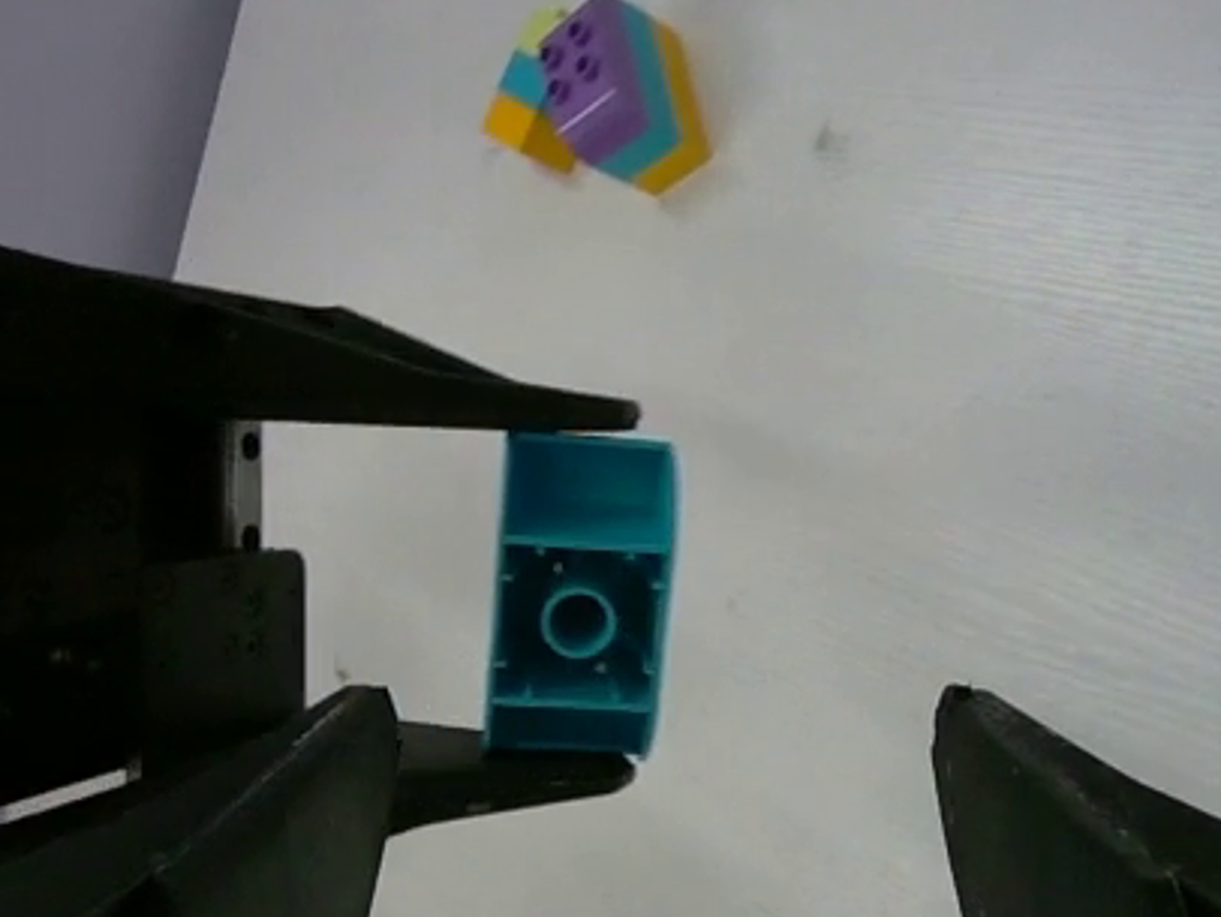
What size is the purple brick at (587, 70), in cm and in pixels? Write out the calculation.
True span ≈ 5.5 cm
Edge pixels: (573, 14), (608, 154)
Apparent span = √((608 − 573)² + (154 − 14)²) = 144 px
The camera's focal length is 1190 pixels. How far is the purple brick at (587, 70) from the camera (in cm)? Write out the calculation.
Distance from the camera = focal length × true span ÷ apparent span = 1190 × 5.5 ÷ 144 = 45.5 cm
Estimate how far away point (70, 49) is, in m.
0.731
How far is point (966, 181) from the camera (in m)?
0.407
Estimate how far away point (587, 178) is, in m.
0.527
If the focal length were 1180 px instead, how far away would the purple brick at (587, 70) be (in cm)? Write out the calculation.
Distance from the camera = focal length × true span ÷ apparent span = 1180 × 5.5 ÷ 144 = 45.1 cm
